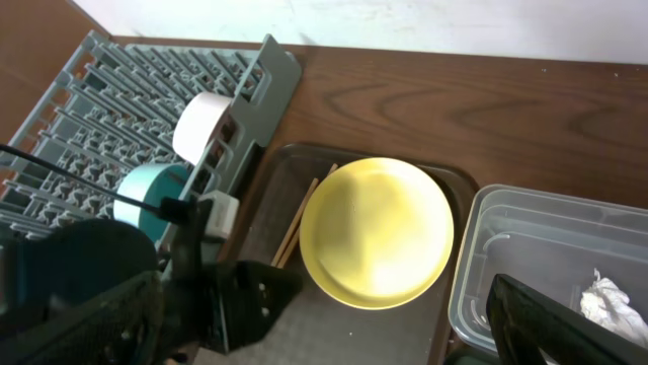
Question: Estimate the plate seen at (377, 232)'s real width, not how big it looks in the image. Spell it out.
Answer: eighteen centimetres

